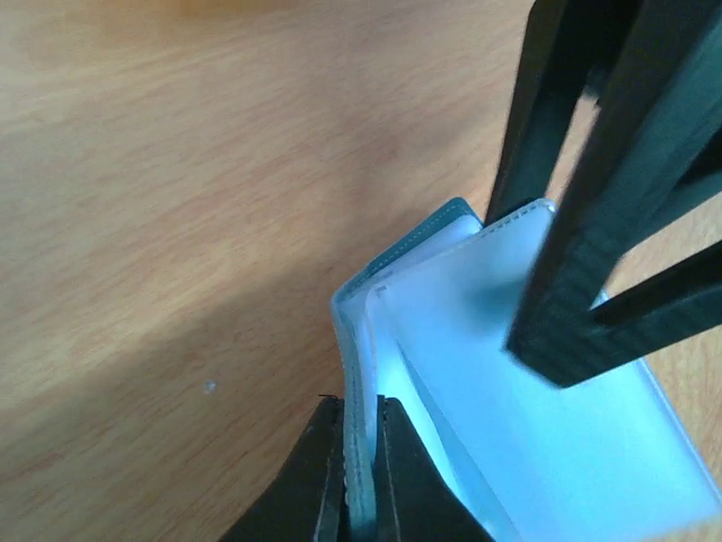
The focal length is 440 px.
the spot at x=56, y=465/the spot at x=318, y=361 closer to camera: The spot at x=56, y=465
distance from camera to the spot at x=192, y=115: 7 inches
the spot at x=384, y=357 vs the spot at x=210, y=282 closest: The spot at x=384, y=357
the spot at x=128, y=173/the spot at x=271, y=462 farther from lens: The spot at x=128, y=173
dist the spot at x=271, y=462 to the spot at x=56, y=465: 2 inches
